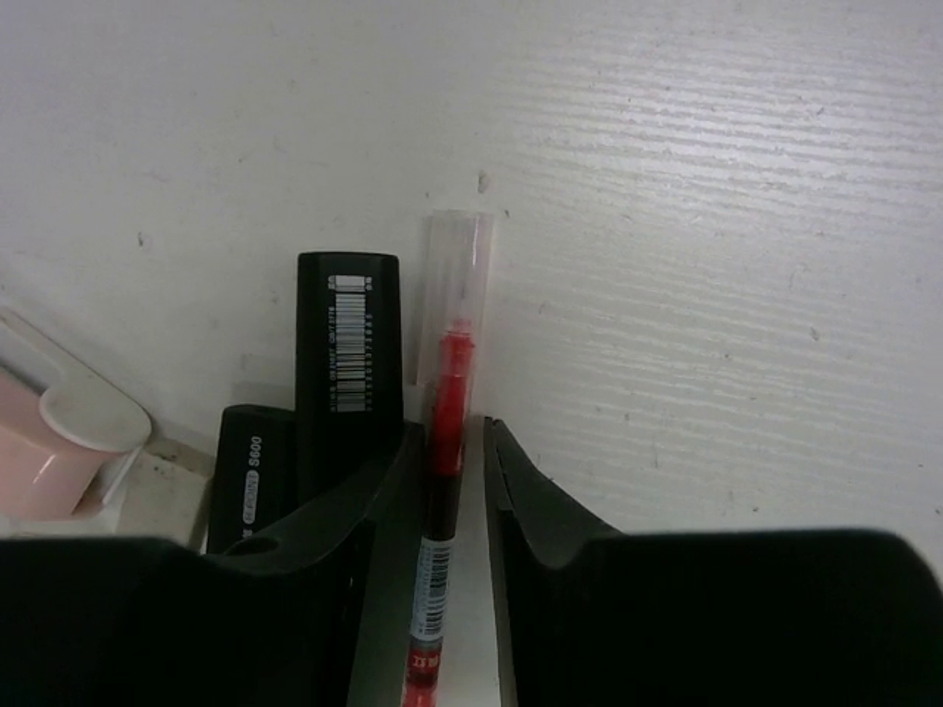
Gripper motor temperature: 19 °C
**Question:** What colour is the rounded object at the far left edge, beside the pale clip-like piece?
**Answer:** The rounded object is pink.

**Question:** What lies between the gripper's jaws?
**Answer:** A slim red pen with a barcode label lies between the jaws.

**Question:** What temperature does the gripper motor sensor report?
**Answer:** 19 °C

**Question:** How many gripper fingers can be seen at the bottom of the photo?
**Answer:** Two fingers

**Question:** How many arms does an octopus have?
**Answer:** An octopus has eight arms.

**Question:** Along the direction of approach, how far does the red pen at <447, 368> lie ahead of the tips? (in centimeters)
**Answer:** Around 1.0 cm.

